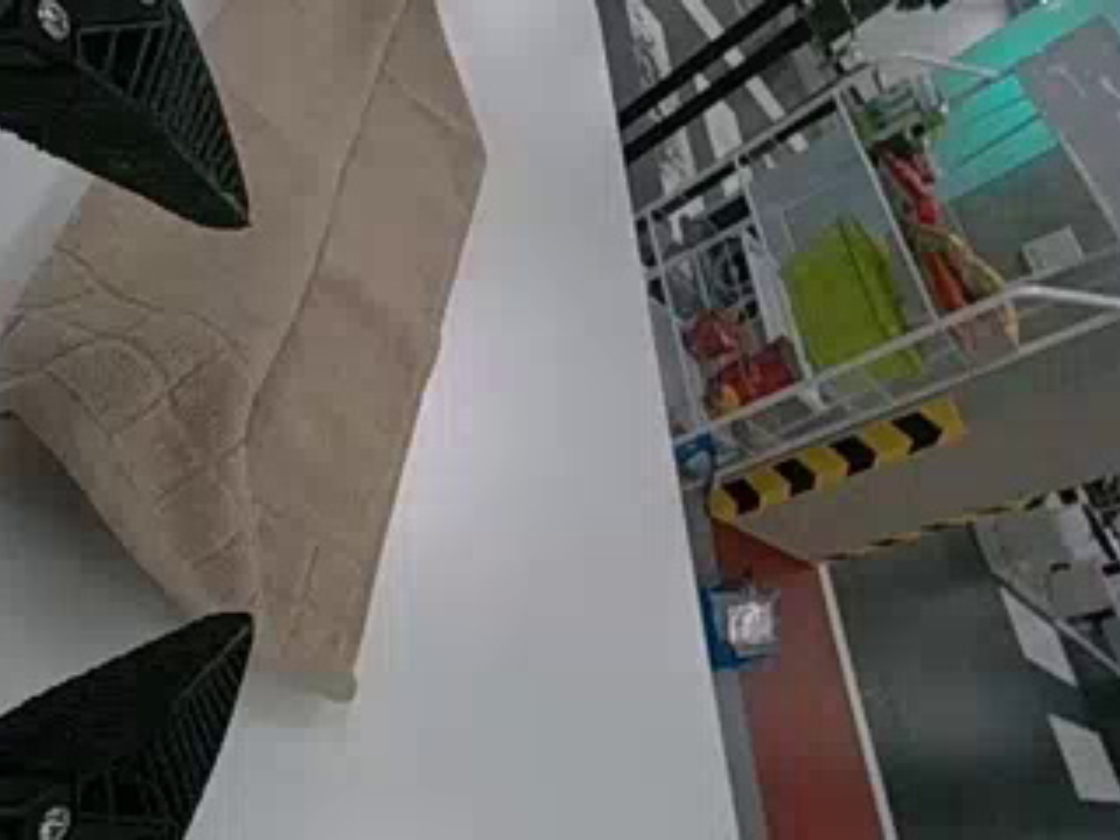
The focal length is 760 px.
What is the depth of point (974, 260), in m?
1.477
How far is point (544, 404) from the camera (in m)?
0.535
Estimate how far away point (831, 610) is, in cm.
304.1
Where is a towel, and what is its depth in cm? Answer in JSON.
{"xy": [215, 358], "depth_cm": 32.1}
